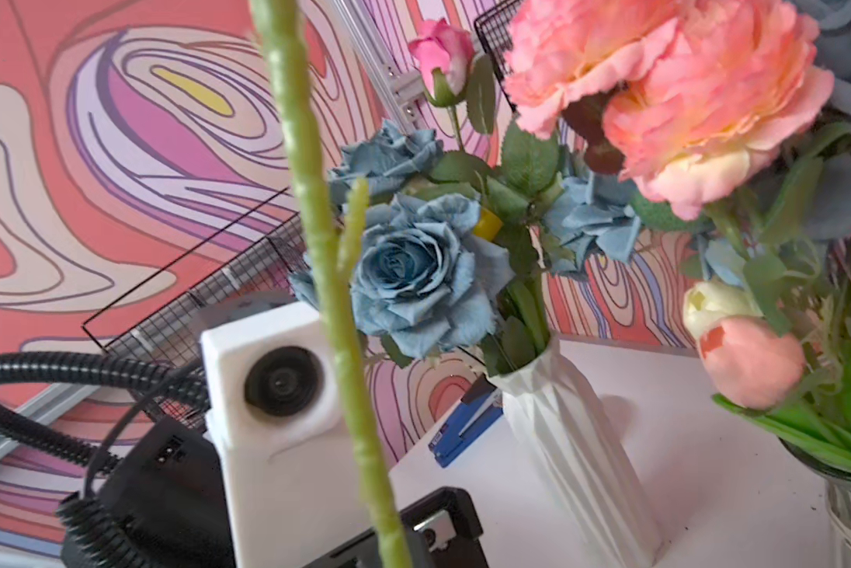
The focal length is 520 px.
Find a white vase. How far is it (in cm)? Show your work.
Location: (552, 408)
Edges: (548, 486), (620, 442)
Size in the image = sqrt((620 - 548)^2 + (486 - 442)^2) = 84 px
Actual size ≈ 7.4 cm
Distance = focal length * actual size / size in the image = 520 * 7.4 / 84 = 45.8 cm
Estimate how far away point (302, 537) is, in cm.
16.5
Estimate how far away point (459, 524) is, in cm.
19.9
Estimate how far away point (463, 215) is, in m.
0.301
